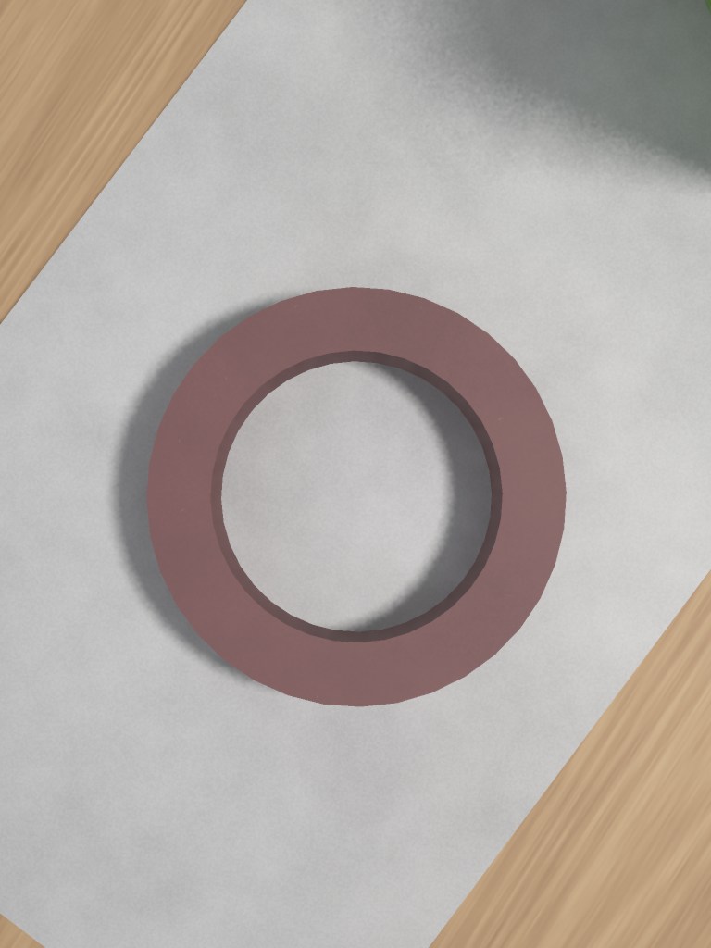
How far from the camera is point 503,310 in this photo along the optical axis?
0.322 m

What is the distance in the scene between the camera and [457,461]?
322 mm

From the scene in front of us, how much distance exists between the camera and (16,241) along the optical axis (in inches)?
12.78

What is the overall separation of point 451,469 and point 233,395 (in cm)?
6.6

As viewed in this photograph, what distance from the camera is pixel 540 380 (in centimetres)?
32.2

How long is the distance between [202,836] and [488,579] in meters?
0.109

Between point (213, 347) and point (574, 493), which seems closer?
point (213, 347)

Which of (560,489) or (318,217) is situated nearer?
(560,489)

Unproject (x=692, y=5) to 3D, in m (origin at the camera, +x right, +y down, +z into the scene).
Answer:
(0.095, -0.133, 0.324)

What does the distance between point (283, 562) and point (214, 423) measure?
48mm

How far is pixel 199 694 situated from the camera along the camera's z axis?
320 mm

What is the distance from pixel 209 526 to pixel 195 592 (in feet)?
0.057

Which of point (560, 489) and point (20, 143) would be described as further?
point (20, 143)

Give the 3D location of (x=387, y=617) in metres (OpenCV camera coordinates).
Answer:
(0.009, 0.040, 0.321)

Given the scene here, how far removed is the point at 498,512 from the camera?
0.303 m

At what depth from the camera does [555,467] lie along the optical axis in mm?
297

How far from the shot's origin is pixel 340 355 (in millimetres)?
305

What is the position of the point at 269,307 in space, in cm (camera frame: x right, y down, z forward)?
(-2.2, -4.3, 29.8)

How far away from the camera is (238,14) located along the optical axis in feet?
1.064

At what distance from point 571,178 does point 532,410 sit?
7.3cm

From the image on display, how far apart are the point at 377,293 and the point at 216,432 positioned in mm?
56
